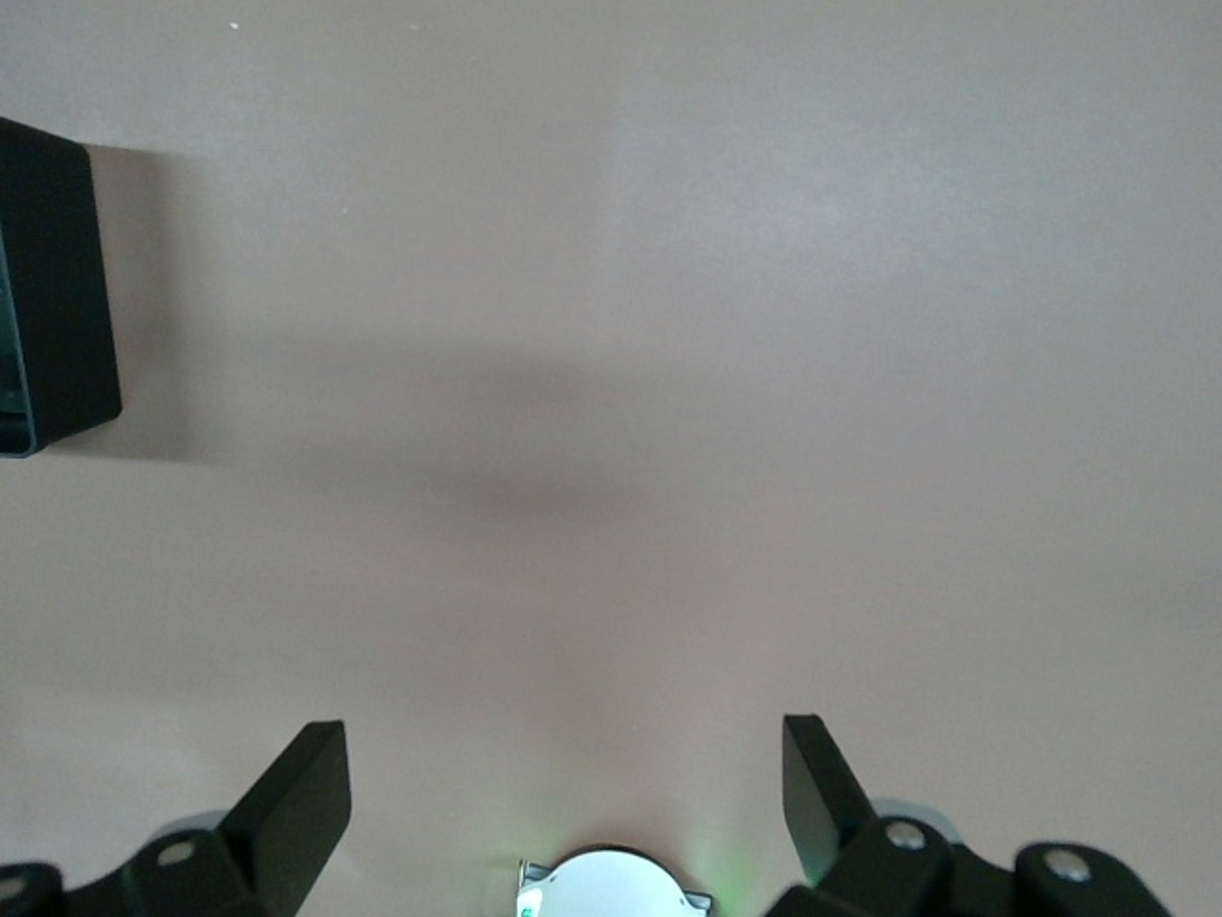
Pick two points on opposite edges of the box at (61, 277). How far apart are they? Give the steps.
Real size ≈ 22.6 cm
Endpoints: (61, 138), (61, 440)
Apparent size = 440 - 138 = 302 px
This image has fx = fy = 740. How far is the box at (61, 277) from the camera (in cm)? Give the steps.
Depth = focal length × real size / apparent size = 740 × 22.6 / 302 = 55.4 cm
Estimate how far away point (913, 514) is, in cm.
59.7
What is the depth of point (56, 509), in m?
0.669
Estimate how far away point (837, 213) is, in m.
0.543
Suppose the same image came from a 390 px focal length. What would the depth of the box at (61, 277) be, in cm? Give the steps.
Depth = focal length × real size / apparent size = 390 × 22.6 / 302 = 29.2 cm
